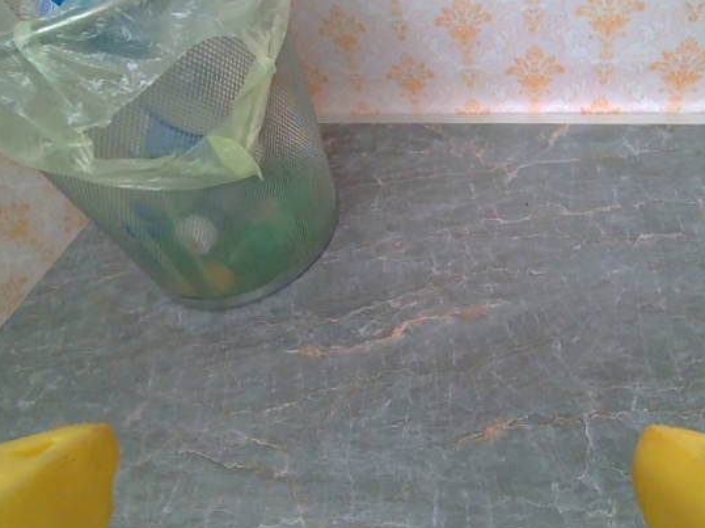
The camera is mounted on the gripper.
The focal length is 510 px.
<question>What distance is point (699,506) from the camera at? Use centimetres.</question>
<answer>7.5 cm</answer>
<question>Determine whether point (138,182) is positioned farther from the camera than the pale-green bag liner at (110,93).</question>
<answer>Yes</answer>
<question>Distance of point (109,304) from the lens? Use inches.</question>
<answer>21.7 in</answer>
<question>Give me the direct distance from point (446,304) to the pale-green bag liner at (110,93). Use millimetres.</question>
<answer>288 mm</answer>
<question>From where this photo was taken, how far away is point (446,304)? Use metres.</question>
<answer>0.431 m</answer>
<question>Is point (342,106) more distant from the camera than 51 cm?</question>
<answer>Yes</answer>
